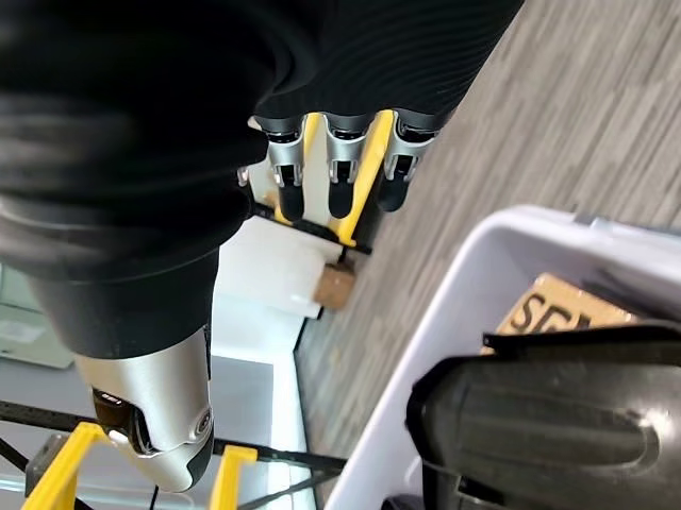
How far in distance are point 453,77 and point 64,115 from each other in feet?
0.267

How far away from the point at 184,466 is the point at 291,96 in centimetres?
9.8

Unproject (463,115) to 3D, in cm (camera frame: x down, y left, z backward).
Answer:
(-50.9, -45.2, -109.2)

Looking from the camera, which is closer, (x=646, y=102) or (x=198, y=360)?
(x=198, y=360)

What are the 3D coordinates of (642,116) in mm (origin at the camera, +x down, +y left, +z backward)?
(-305, -621, -648)

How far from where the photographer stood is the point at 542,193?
0.809 m

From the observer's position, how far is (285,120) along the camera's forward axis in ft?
0.402

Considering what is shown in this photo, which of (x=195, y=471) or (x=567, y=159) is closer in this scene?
(x=195, y=471)

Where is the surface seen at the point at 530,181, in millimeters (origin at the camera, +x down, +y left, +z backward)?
(-228, -517, -844)

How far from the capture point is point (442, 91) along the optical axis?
0.088 meters

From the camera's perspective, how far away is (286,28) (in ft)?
0.174

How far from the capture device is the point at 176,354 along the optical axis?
0.073m

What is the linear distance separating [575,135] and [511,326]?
710 millimetres

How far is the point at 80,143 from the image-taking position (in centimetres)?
4.4

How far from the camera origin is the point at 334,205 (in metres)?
0.193

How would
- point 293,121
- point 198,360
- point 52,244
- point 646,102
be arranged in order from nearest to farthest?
point 52,244, point 198,360, point 293,121, point 646,102

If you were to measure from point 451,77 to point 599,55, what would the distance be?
0.989 metres

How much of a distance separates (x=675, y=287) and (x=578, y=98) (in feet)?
2.694

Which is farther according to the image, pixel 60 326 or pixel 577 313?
pixel 577 313

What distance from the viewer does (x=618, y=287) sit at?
0.227 m

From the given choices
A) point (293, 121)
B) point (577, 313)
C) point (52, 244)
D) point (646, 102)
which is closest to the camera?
point (52, 244)

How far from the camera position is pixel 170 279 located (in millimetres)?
63

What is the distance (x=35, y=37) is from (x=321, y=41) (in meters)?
0.044
